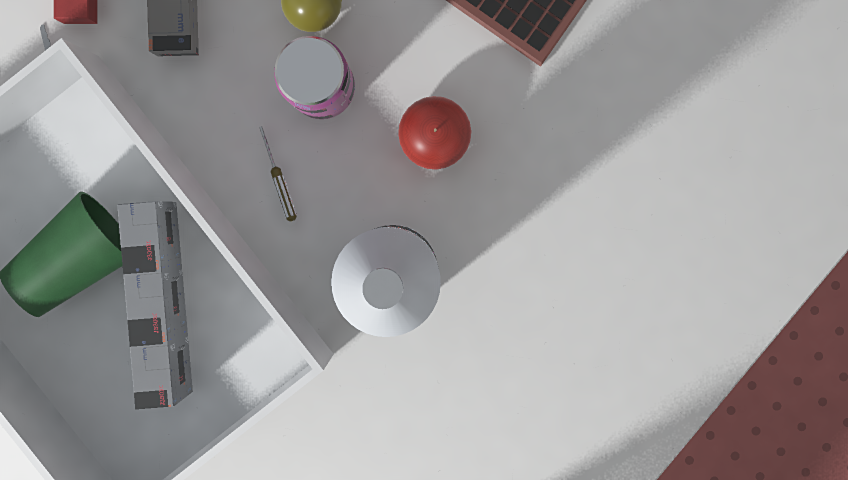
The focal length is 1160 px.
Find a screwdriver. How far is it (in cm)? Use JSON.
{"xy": [280, 185], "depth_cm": 115.5}
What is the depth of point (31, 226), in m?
1.164
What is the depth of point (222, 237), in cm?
106.6
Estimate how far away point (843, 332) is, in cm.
187.7
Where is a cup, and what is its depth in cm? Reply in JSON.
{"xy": [64, 257], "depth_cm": 108.7}
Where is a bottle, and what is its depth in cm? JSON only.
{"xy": [386, 281], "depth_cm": 85.7}
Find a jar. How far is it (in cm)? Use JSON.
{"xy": [314, 77], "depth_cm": 103.1}
